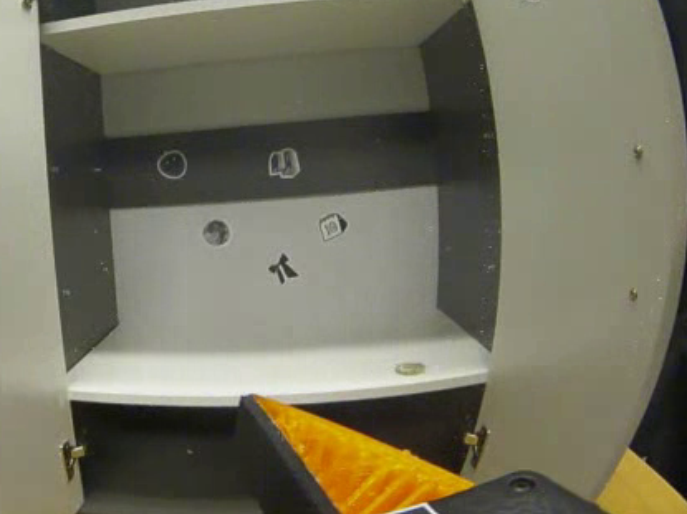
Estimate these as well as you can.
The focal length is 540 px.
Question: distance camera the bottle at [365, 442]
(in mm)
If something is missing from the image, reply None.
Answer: None

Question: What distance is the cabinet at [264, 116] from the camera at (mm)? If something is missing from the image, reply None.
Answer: Around 712 millimetres

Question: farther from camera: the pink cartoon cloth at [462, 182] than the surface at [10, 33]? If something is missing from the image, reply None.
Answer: None

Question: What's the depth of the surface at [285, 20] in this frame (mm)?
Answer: Around 532 millimetres

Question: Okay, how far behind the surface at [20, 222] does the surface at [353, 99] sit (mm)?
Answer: Around 336 millimetres

